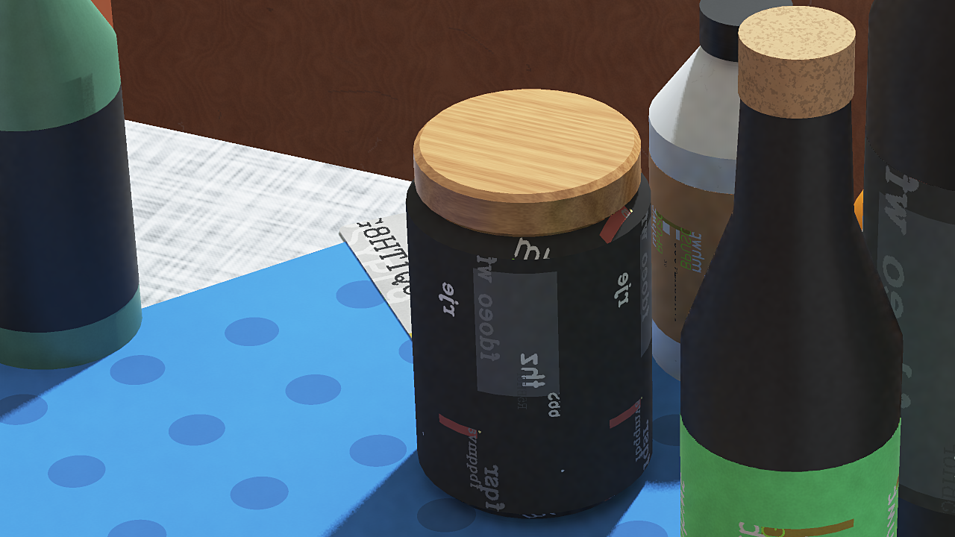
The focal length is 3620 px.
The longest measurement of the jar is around 13.5 cm.
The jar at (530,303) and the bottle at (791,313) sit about 16.5 cm from each other.
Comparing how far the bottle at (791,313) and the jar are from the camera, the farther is the jar.
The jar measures 7.5 cm across.
